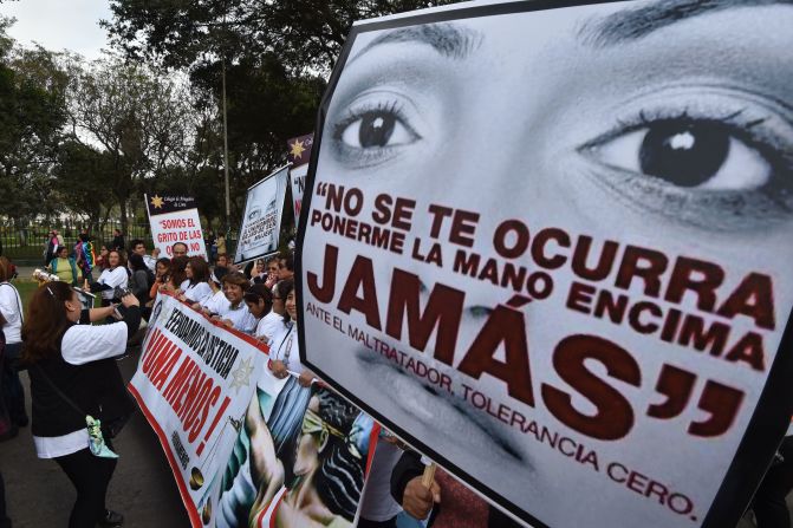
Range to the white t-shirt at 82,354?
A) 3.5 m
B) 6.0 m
A)
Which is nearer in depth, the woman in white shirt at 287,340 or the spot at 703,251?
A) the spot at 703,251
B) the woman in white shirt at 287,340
A)
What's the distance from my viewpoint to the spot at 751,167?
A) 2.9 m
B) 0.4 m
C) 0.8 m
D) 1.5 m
D)
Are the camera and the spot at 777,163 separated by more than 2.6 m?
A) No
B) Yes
A)
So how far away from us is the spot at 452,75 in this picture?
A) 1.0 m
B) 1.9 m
B)
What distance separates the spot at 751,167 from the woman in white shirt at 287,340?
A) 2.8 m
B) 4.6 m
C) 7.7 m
A)
